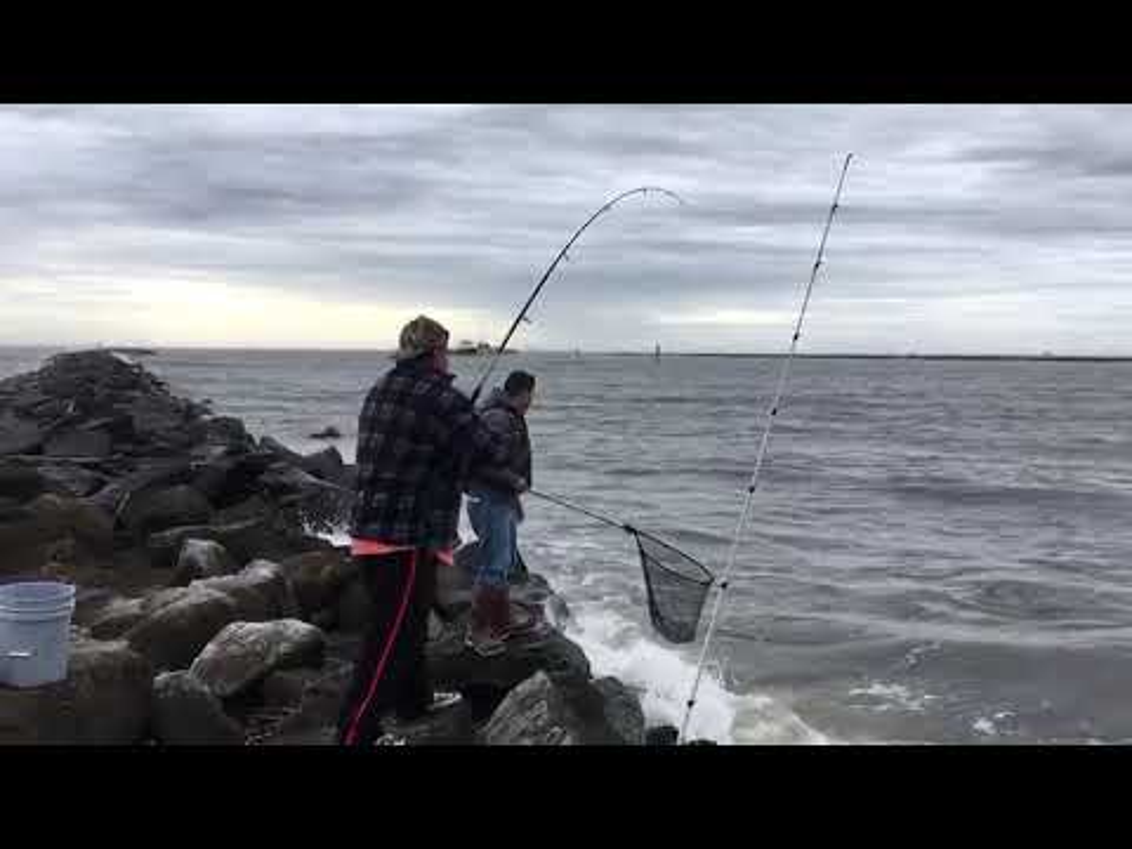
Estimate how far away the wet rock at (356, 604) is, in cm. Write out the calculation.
Opposite edges: (361, 582), (347, 632)
Real span ≈ 37.1 cm
Span in the image = sqrt((361 - 347)^2 + (632 - 582)^2) = 52 px
Focal length ≈ 1000 px
Distance = focal length * real span / span in the image = 1000 * 37.1 / 52 = 713.5 cm
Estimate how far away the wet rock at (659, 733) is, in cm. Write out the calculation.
Opposite edges: (644, 735), (679, 735)
Real span ≈ 21.1 cm
Span in the image = 679 - 644 = 35 px
Distance = focal length * real span / span in the image = 1000 * 21.1 / 35 = 602.9 cm
